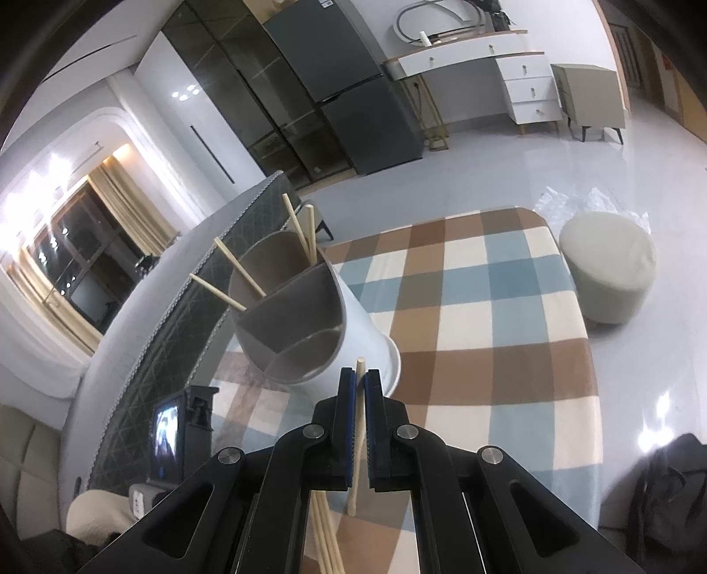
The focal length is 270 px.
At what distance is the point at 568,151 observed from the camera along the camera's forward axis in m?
0.965

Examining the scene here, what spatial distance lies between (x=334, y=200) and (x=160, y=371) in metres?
1.487

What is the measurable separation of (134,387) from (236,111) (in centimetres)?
210.7

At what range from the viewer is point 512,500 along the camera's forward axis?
0.047 meters

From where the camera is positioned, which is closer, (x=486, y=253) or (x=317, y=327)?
(x=317, y=327)

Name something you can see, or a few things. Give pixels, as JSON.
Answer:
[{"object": "holder", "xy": [309, 326]}, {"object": "round pale stool", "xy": [608, 264]}]

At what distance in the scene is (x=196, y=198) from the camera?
7.122 feet

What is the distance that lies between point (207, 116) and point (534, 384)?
2672 millimetres

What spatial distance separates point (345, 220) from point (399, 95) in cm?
92.2

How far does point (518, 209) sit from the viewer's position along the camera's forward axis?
36.3 centimetres

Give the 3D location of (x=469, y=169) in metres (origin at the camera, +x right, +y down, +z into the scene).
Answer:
(0.581, -0.729, 1.239)

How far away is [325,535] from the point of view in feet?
0.647

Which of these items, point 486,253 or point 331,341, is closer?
point 331,341

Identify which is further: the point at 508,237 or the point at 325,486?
the point at 508,237

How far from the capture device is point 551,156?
39.48 inches

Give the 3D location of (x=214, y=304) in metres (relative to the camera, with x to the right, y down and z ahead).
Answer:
(-0.466, -0.005, 0.781)

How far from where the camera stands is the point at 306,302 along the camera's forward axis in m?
0.239

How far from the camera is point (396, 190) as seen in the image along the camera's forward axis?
1.410m
